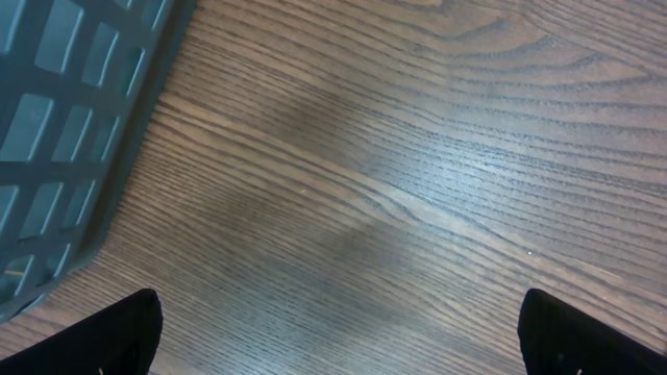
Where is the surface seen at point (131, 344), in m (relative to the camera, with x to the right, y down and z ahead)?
(-0.051, 0.039, 0.083)

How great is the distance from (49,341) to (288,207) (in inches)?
6.10

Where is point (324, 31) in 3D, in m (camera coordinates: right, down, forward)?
(-0.007, -0.100, 0.215)

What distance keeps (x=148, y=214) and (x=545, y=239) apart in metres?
0.26

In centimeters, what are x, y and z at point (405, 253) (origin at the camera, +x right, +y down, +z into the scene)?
(4.4, 4.1, 21.3)

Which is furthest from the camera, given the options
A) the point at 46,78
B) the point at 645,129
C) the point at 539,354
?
the point at 645,129

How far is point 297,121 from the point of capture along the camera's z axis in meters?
0.22

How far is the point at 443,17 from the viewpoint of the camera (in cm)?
21.0

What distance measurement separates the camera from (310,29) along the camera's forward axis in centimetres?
21.6

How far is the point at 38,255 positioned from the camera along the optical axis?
15.4 centimetres

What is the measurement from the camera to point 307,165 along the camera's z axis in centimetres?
21.7

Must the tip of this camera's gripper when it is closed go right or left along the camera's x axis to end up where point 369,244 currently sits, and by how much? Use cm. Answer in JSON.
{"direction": "right", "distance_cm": 2.2}

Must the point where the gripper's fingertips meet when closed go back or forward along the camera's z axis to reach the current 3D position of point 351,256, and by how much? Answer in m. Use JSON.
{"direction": "forward", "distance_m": 0.120}

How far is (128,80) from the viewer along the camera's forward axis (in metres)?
0.17

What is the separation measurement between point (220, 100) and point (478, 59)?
16.6cm

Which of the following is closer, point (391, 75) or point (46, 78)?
point (46, 78)

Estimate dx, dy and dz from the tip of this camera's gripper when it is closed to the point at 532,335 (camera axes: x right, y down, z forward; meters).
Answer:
(0.048, 0.002, -0.015)

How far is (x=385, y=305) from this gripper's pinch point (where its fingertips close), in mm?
130

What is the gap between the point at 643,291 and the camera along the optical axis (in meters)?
0.20

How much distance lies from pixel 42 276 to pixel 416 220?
0.660 feet

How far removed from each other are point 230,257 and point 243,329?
0.157ft

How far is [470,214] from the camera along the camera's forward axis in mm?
211

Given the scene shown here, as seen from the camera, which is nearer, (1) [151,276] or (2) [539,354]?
(2) [539,354]

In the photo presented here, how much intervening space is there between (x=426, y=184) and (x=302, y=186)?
7.8cm

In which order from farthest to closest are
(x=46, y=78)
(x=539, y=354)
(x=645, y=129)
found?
(x=645, y=129), (x=46, y=78), (x=539, y=354)

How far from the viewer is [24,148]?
0.411ft

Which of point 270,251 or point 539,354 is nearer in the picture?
point 539,354
